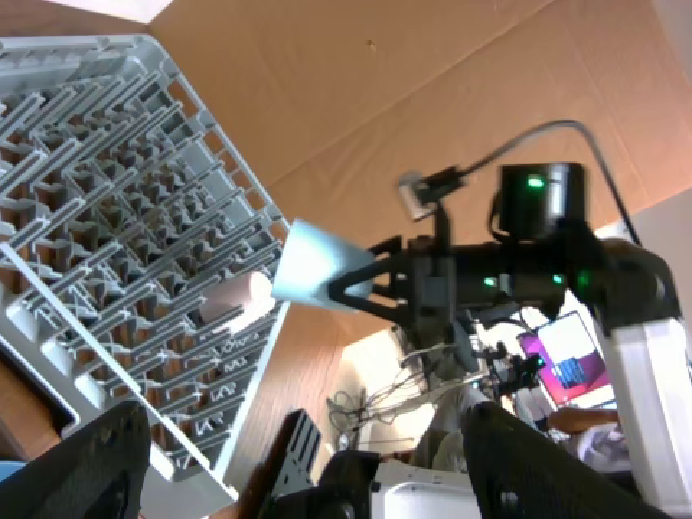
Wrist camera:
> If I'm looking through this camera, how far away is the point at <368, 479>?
51.0 centimetres.
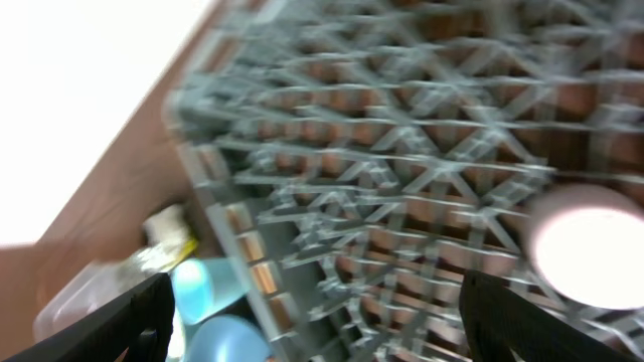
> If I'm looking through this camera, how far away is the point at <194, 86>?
42.2 centimetres.
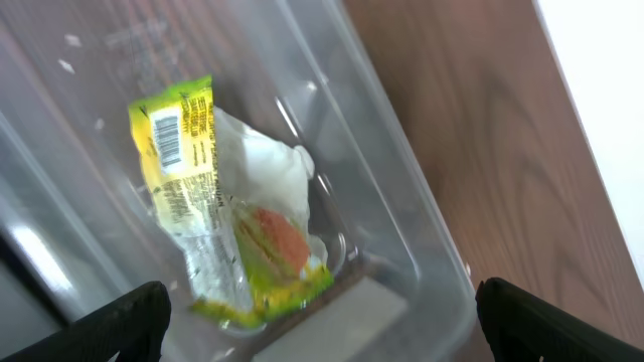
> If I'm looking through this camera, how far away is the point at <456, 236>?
28.2 centimetres.
